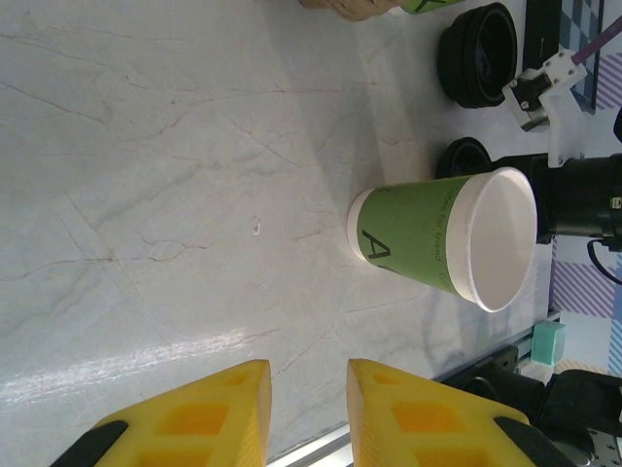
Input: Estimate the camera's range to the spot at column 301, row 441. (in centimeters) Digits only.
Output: 28.6
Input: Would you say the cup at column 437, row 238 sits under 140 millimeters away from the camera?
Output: No
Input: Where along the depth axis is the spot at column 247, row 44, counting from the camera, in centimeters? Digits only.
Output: 23.1
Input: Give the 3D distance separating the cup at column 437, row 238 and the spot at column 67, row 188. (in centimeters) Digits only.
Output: 20.2
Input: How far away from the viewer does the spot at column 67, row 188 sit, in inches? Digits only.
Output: 6.9
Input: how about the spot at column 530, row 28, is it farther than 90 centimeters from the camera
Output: No
